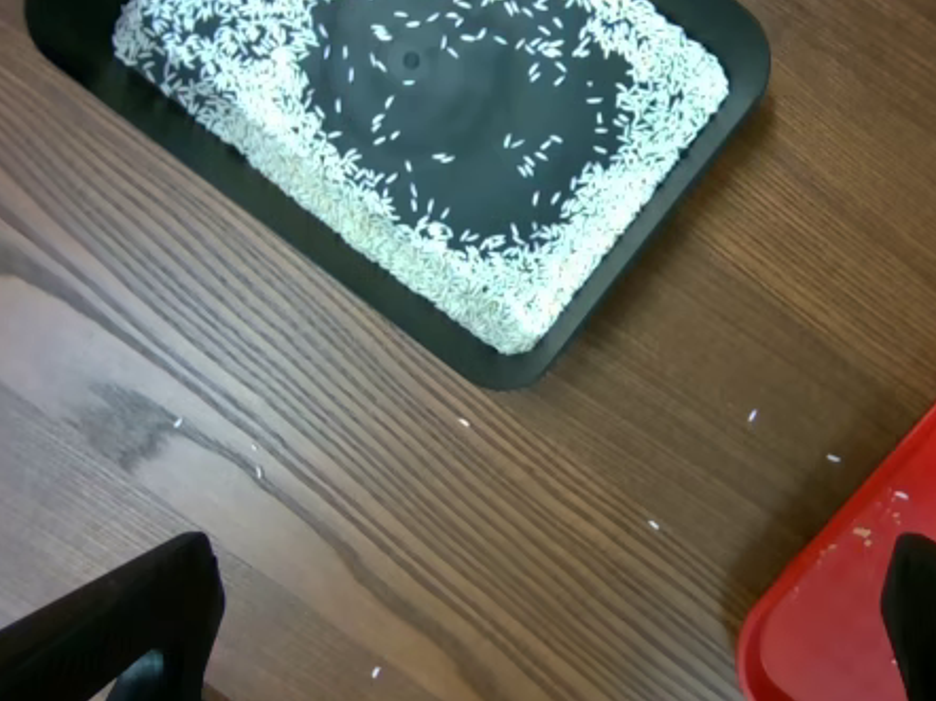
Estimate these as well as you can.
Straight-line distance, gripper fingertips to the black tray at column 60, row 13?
340 millimeters
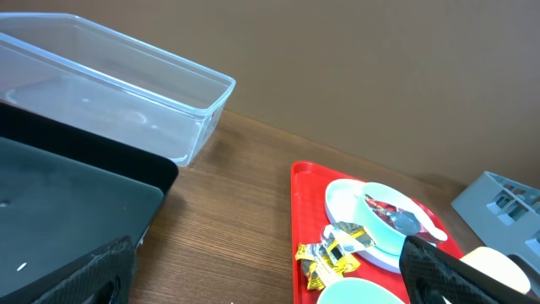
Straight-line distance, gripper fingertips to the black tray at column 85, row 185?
287 millimeters
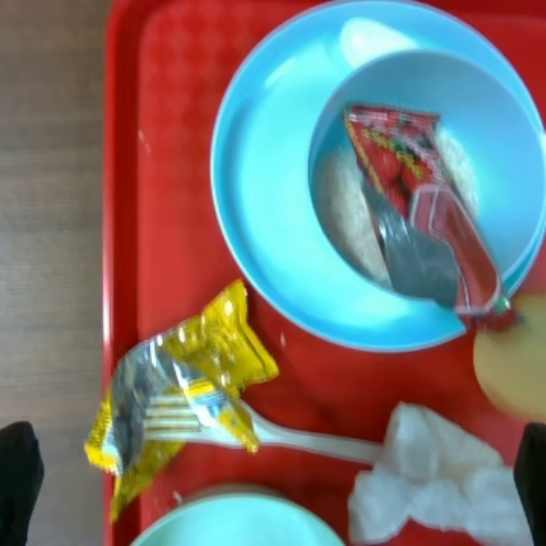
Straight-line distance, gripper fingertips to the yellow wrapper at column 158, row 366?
146 millimeters
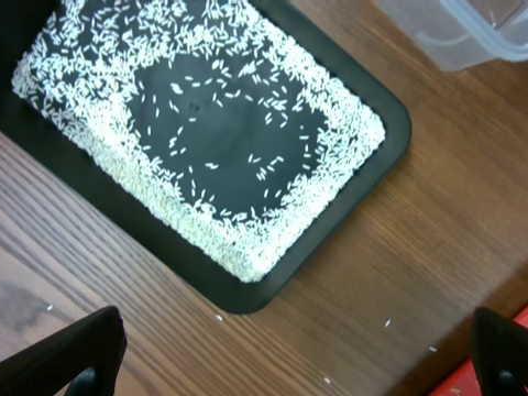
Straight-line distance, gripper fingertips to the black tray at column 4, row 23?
300 millimeters
